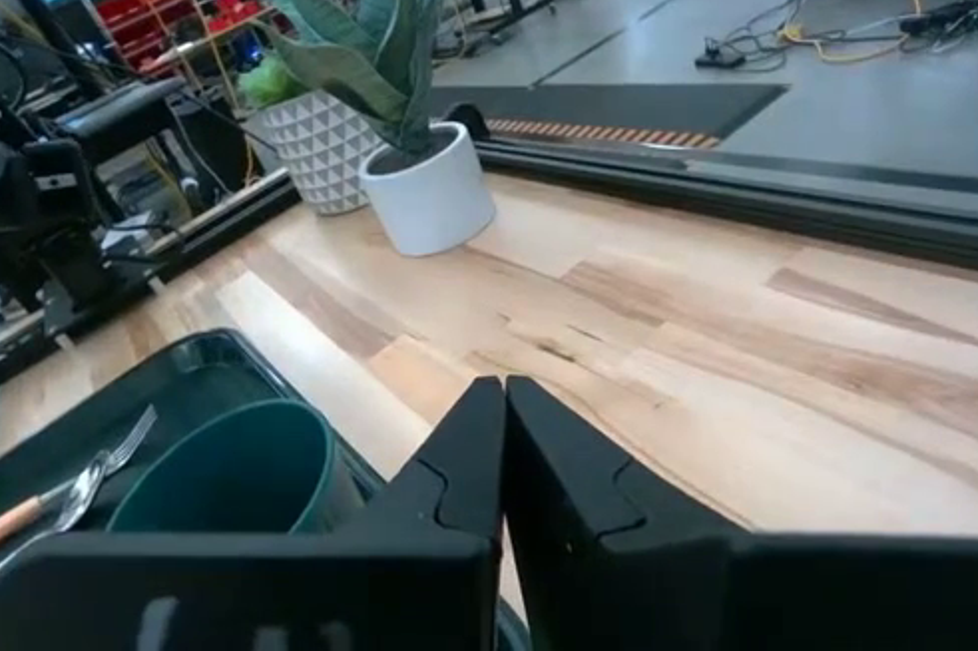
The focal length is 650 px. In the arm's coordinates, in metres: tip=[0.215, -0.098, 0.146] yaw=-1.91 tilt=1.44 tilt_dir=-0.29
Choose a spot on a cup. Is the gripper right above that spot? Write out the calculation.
Cup: at (253, 478)
Spot straight below the gripper: below the picture
Gap right in the picture ≈ -0.112 m
Gap up in the picture ≈ 0.090 m
Picture right, in the arm's axes = (cos(yaw), sin(yaw)) = (cos(-1.91), sin(-1.91)) = (-0.333, -0.943)
Picture up, in the arm's axes = (-sin(yaw), cos(yaw)) = (0.943, -0.333)
Move = gap right × picture right + gap up × picture up = -0.112 × (-0.333, -0.943) + 0.090 × (0.943, -0.333) = (0.122, 0.076) m
Target = tip + move = (0.215, -0.098) + (0.122, 0.076) = (0.337, -0.022) m
Length of the move = √(0.122² + 0.076²) = 0.144 m
Lined up (within 0.02 m)? 0.144 ≥ 0.02, so no
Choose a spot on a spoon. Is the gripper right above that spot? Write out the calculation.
Spoon: at (80, 498)
Spot straight below the gripper: below the picture
Gap right in the picture ≈ -0.294 m
Gap up in the picture ≈ 0.194 m
Picture right, in the arm's axes = (cos(yaw), sin(yaw)) = (cos(-1.91), sin(-1.91)) = (-0.333, -0.943)
Picture up, in the arm's axes = (-sin(yaw), cos(yaw)) = (0.943, -0.333)
Move = gap right × picture right + gap up × picture up = -0.294 × (-0.333, -0.943) + 0.194 × (0.943, -0.333) = (0.281, 0.213) m
Target = tip + move = (0.215, -0.098) + (0.281, 0.213) = (0.496, 0.115) m
Length of the move = √(0.281² + 0.213²) = 0.353 m
Lined up (within 0.02 m)? 0.353 ≥ 0.02, so no
